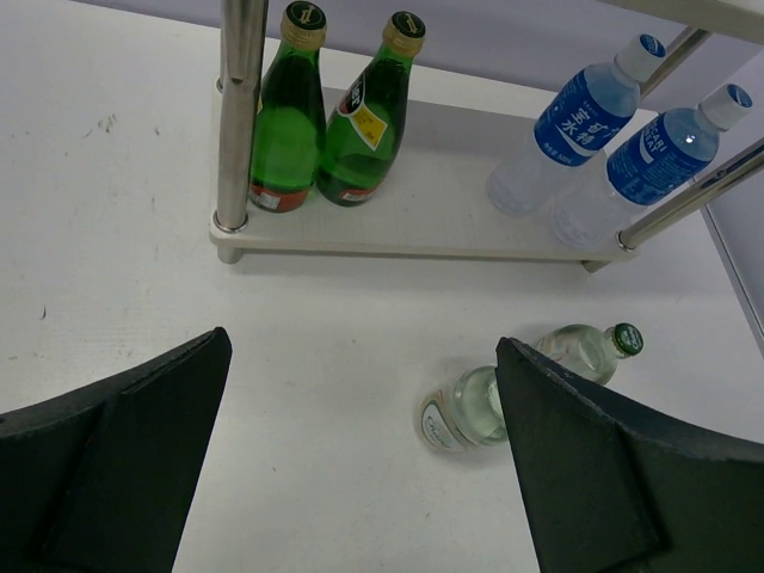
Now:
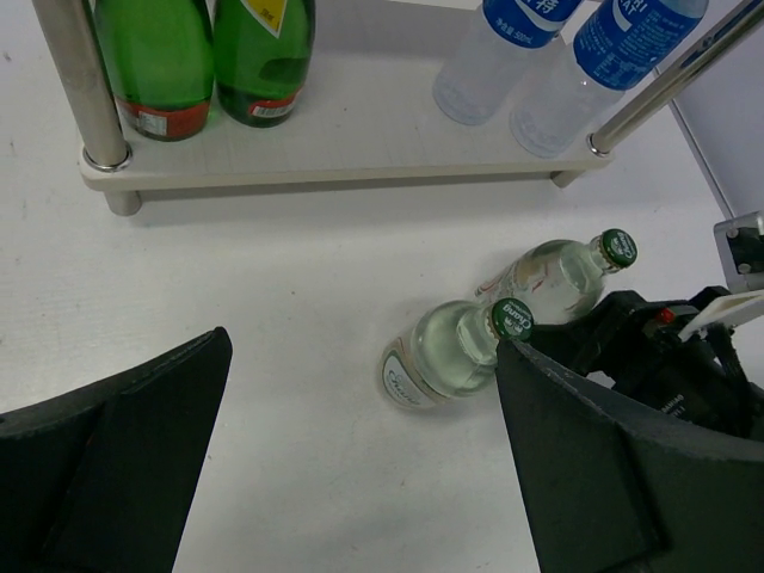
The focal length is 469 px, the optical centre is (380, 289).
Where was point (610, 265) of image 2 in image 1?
[620, 352]
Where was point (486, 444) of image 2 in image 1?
[502, 492]
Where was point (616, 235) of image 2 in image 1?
[626, 329]
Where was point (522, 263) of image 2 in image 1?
[548, 339]
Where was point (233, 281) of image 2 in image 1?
[306, 325]
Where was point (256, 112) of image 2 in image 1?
[345, 197]
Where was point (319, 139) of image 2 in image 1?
[390, 219]
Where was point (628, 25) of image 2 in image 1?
[651, 159]
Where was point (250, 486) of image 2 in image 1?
[303, 498]
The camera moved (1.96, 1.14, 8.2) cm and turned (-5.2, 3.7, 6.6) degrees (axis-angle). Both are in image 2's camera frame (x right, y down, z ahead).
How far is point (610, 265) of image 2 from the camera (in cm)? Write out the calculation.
Same point in image 1: (620, 352)
Lens distortion: small
With the camera's turn undone = (620, 352) rotated by (5.2, -3.7, -6.6) degrees = (585, 283)
Shift in x = 585 - 610 = -25 px
Pixels from centre = 585 - 380 = 205 px
Depth = (focal length * move right - pixels from centre * move ahead) / shift = (469 * 1.96 - 205 * 8.2) / (-25) = (919.24 - 1681) / (-25) = -761.76 / (-25) = 30.5 cm
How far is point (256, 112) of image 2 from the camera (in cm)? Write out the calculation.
Same point in image 1: (345, 197)
Lens distortion: small
With the camera's turn undone = (345, 197) rotated by (5.2, -3.7, -6.6) degrees = (300, 158)
Shift in y = 158 - 112 = 46 px
Pixels from centre = 158 - 289 = -131 px
Depth = (focal length * move down - pixels from centre * move ahead) / shift = (469 * 1.14 - (-131) * 8.2) / 46 = (534.66 - (-1074.2)) / 46 = 1608.86 / 46 = 35.0 cm
